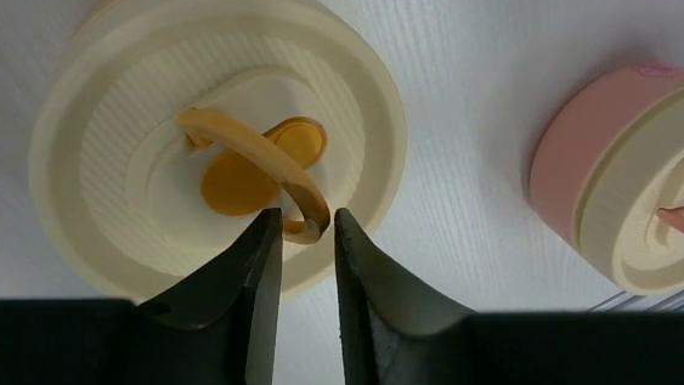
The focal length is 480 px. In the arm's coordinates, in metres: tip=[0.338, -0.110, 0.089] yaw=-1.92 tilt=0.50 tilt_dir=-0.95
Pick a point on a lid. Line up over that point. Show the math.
Lid: at (224, 38)
Where the gripper would land: (304, 220)
Offset right in the image ≈ -0.019 m
Offset up in the image ≈ 0.056 m
Image right, in the arm's axes = (cos(yaw), sin(yaw)) = (cos(-1.92), sin(-1.92)) = (-0.342, -0.940)
Image up, in the arm's axes = (-sin(yaw), cos(yaw)) = (0.940, -0.342)
Move = offset right * image right + offset up * image up = -0.019 * (-0.342, -0.940) + 0.056 * (0.940, -0.342) = (0.059, -0.001) m
Goal = tip + move = (0.338, -0.110) + (0.059, -0.001) = (0.397, -0.111) m
Distance to move = sqrt(0.059^2 + (-0.001)^2) = 0.059 m
Lined up before the move (within 0.02 m)? 0.059 >= 0.02, so no
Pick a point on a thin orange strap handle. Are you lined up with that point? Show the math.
Thin orange strap handle: at (207, 128)
Where the gripper would land: (304, 220)
Offset right in the image ≈ -0.027 m
Offset up in the image ≈ 0.034 m
Image right, in the arm's axes = (cos(yaw), sin(yaw)) = (cos(-1.92), sin(-1.92)) = (-0.342, -0.940)
Image up, in the arm's axes = (-sin(yaw), cos(yaw)) = (0.940, -0.342)
Move = offset right * image right + offset up * image up = -0.027 * (-0.342, -0.940) + 0.034 * (0.940, -0.342) = (0.041, 0.014) m
Goal = tip + move = (0.338, -0.110) + (0.041, 0.014) = (0.379, -0.096) m
Distance to move = sqrt(0.041^2 + 0.014^2) = 0.043 m
Lined up (within 0.02 m)? 0.043 >= 0.02, so no
